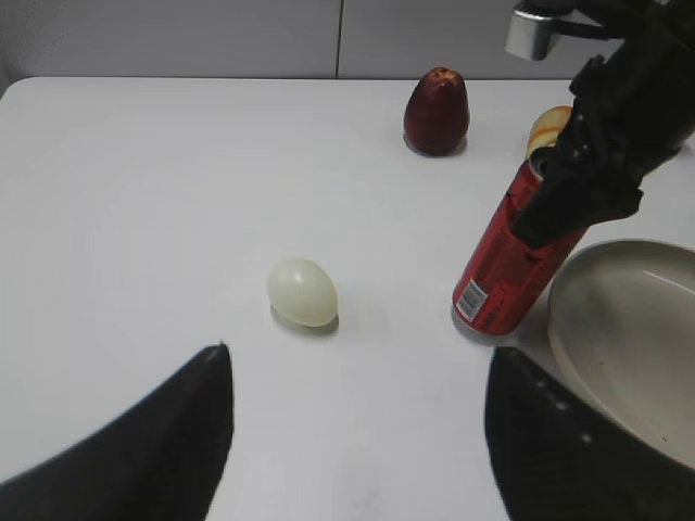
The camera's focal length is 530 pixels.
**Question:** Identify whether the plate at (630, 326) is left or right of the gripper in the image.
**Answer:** I'm going with right.

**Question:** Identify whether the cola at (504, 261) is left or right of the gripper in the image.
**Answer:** I'm going with right.

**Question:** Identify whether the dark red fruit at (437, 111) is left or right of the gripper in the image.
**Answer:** I'm going with right.

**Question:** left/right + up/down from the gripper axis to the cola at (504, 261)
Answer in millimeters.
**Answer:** Move 95 millimeters to the right and 56 millimeters down.

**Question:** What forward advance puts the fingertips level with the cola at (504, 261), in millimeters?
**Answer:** Looks like 213 millimeters.

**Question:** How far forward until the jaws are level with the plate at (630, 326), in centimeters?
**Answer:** Roughly 25.3 centimeters ahead of the tips.

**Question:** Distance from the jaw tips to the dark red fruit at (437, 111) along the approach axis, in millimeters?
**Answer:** That'd be 428 millimeters.

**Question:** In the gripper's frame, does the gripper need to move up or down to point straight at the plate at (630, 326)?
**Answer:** The gripper should go down.

